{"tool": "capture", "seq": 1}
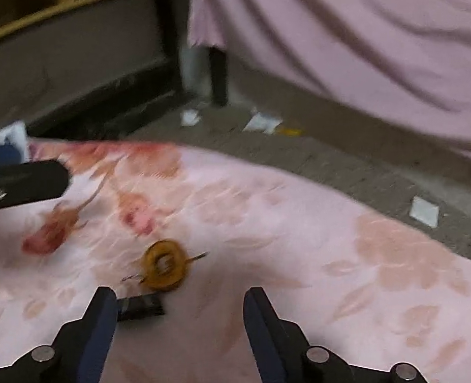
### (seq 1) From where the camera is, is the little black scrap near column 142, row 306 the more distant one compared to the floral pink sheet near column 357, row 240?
Nope.

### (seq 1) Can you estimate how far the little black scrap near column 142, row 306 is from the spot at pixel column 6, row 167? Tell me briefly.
Just about 8.9 centimeters.

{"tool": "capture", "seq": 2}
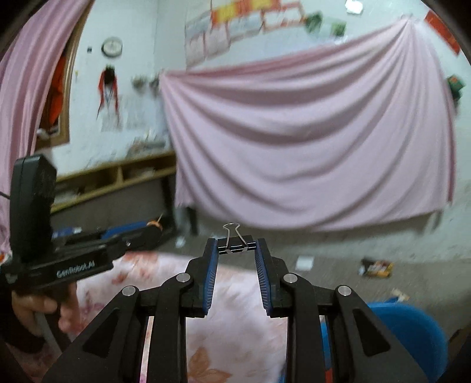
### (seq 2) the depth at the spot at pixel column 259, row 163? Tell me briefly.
Looks like 98.1 centimeters.

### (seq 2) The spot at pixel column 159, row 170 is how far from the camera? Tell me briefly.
118.2 centimeters, roughly.

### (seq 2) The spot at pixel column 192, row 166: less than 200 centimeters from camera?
Yep.

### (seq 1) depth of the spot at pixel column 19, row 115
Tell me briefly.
The depth is 93.9 centimeters.

